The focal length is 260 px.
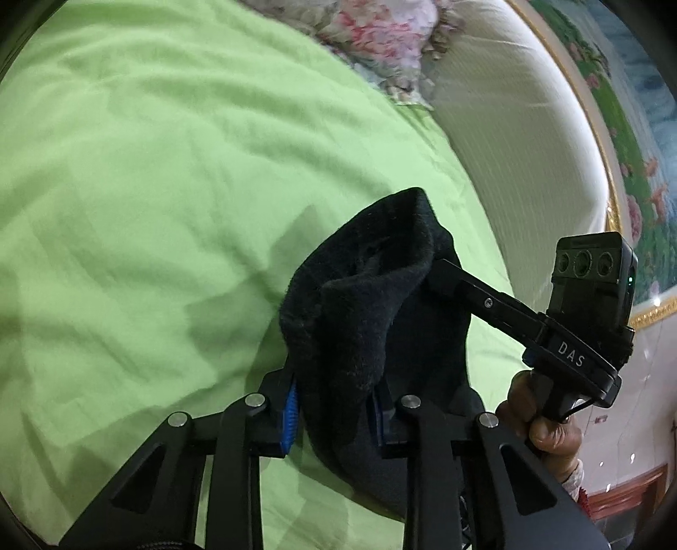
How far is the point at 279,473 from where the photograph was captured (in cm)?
10.4

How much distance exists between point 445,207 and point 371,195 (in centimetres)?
19.9

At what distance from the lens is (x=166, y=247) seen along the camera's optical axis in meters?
0.098

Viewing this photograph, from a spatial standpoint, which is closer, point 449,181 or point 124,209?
point 124,209

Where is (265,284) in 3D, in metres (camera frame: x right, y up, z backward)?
(-0.034, 0.000, -0.128)

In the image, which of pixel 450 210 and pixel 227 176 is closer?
pixel 227 176

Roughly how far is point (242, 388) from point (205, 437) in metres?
0.044

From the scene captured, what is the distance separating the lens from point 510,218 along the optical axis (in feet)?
1.612

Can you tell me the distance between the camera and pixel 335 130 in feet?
0.655

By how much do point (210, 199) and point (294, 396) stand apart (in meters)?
0.099

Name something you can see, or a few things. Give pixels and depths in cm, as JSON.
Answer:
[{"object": "green bed sheet", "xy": [148, 191], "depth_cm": 9.4}, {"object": "black pants", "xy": [372, 322], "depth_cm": 8.8}, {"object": "striped white headboard", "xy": [521, 148], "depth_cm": 39.8}]

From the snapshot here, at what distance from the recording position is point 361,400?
0.291 ft

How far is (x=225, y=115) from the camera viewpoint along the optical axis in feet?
0.420

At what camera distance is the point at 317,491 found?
0.114 metres

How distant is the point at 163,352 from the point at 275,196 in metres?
0.103

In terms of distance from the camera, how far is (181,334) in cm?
9.6

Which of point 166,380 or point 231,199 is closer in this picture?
point 166,380

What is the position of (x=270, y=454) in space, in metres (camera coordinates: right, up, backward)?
(-0.019, -0.052, -0.066)
